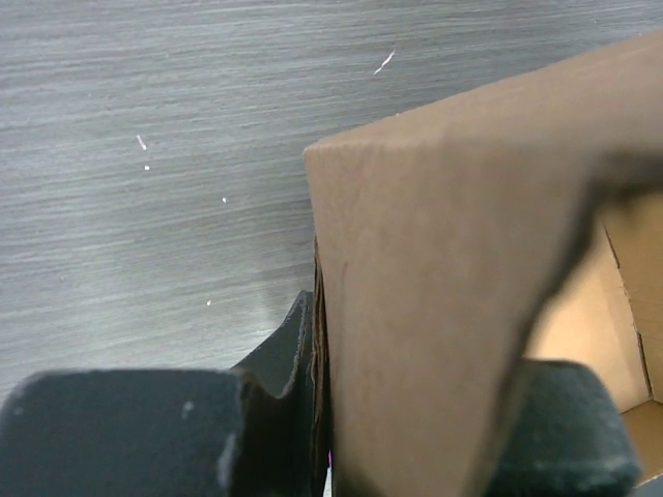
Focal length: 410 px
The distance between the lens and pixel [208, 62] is 28.3 centimetres.
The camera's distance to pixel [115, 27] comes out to 27.2 centimetres.
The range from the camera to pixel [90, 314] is 26.8 centimetres.
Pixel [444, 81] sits 31.6 centimetres from the camera.
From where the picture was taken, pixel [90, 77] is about 26.9 centimetres away.
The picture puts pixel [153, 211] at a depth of 27.6 centimetres.
